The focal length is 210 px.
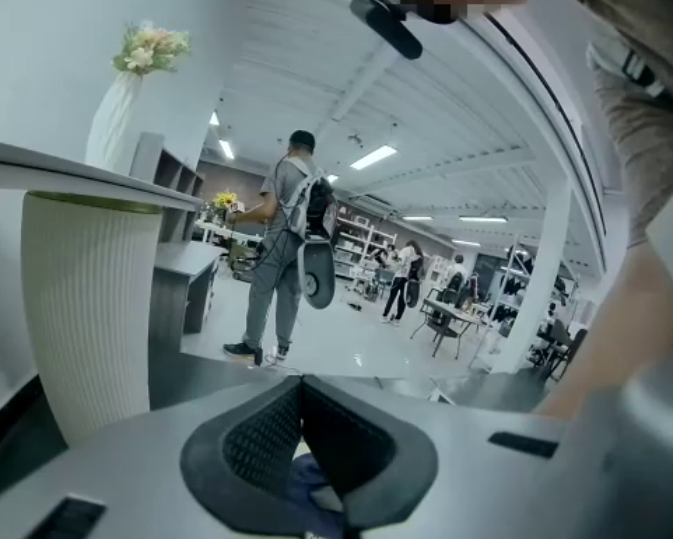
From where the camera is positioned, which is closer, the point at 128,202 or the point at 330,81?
the point at 128,202

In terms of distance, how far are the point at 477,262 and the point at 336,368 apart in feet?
17.541

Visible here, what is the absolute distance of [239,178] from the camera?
4297 mm

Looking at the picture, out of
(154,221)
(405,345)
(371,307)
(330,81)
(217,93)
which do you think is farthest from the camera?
(371,307)

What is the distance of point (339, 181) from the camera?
490.4 cm

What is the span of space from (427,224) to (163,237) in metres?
5.663

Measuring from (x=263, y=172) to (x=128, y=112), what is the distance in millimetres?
4332

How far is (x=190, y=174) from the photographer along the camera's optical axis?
123.2 centimetres

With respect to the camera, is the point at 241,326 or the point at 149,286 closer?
the point at 149,286

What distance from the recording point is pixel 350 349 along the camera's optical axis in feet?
7.464

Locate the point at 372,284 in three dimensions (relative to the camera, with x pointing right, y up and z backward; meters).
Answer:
(0.821, -0.343, -4.797)

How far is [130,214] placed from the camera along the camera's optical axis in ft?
0.804

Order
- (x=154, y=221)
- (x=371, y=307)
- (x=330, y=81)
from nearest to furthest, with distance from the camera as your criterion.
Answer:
1. (x=154, y=221)
2. (x=330, y=81)
3. (x=371, y=307)

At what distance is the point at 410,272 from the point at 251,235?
288.4 cm

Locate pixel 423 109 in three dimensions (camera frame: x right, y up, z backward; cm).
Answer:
(112.5, 194.8, -225.5)

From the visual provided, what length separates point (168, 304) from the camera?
2.889 ft

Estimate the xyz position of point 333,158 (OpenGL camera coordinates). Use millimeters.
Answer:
(-9, 2400, -4359)

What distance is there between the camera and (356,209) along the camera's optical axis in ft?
16.457

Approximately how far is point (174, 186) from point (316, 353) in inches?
71.67

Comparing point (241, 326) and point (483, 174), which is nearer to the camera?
point (241, 326)

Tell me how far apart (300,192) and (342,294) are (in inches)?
136.15

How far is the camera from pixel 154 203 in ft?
0.767

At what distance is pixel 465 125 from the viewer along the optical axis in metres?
2.271
